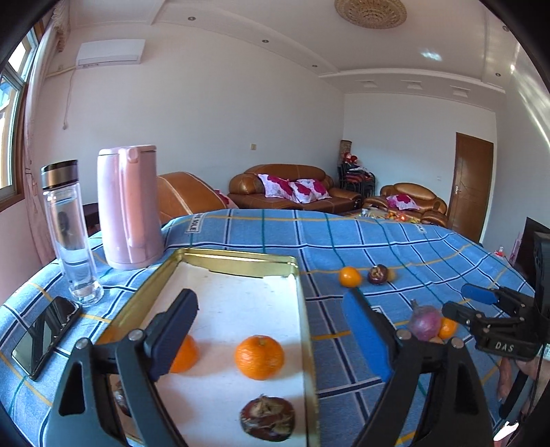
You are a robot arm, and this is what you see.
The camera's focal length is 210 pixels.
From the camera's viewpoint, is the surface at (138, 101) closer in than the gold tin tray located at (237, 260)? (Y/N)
N

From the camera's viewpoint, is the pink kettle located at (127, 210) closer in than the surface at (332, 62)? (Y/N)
Y

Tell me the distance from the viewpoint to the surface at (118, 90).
141.7 centimeters

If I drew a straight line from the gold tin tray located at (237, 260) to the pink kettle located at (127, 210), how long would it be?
19.3 centimeters

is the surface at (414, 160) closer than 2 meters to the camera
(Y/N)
N

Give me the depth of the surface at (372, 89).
326.6 centimeters

